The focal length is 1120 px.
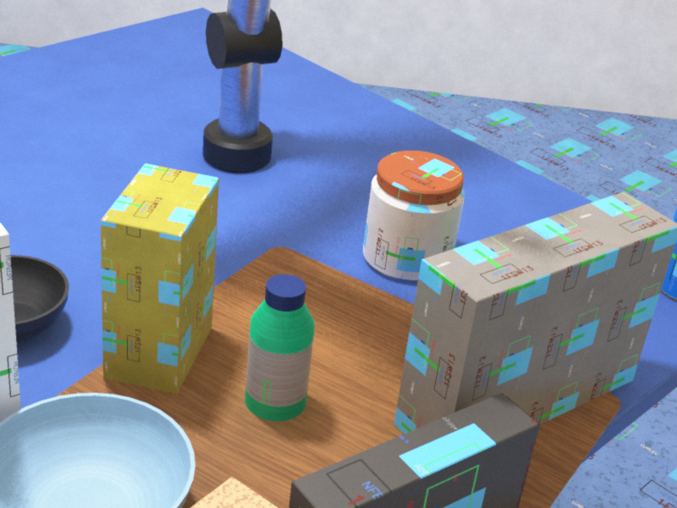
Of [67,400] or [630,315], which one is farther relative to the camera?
[630,315]

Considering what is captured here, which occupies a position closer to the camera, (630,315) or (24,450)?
(24,450)

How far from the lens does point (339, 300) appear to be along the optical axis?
3.354 feet

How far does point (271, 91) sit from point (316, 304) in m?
0.45

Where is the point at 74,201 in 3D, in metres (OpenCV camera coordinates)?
(-0.265, -0.052, 1.125)

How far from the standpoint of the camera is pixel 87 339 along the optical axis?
3.097 feet

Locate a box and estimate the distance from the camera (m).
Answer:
(158, 276), 0.834 m

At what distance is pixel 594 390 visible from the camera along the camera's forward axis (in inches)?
36.70

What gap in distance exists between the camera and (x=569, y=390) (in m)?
0.91

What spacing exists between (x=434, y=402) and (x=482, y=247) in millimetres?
121

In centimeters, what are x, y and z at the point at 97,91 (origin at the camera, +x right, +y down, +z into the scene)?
(-28.7, -19.3, 133.9)

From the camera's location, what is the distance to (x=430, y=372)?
82.9 centimetres

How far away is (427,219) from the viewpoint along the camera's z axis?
102.2cm

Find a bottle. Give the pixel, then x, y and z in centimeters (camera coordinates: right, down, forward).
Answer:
(279, 351), at (-4.4, 7.3, 84.0)

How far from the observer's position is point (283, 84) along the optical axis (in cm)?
141.1

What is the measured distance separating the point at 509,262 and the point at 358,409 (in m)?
0.18

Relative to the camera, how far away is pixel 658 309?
1069 millimetres

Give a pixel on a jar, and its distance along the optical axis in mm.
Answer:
(412, 212), 1018 mm

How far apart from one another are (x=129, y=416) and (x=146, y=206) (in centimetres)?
15.6

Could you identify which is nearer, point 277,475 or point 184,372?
point 277,475
